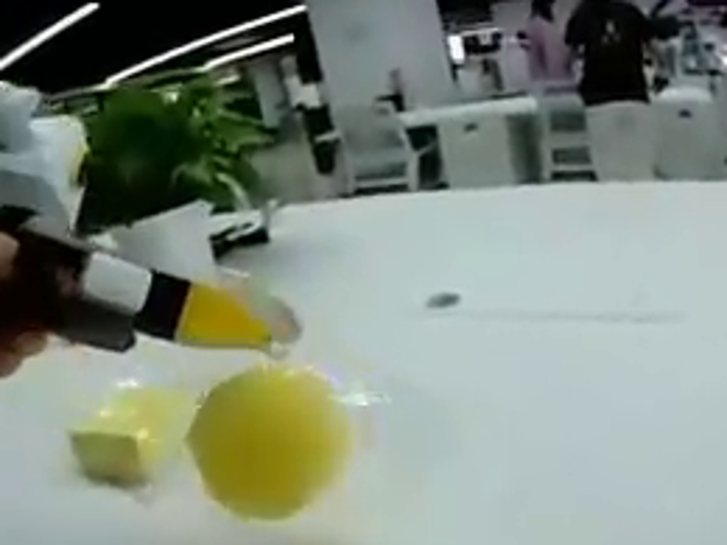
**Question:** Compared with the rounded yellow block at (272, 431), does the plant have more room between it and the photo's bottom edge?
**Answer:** Yes.

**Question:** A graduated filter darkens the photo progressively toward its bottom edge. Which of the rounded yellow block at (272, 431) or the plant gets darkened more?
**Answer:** The rounded yellow block.

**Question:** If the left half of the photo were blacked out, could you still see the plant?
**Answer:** No.

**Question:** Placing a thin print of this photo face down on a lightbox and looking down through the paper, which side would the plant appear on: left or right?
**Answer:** Right.

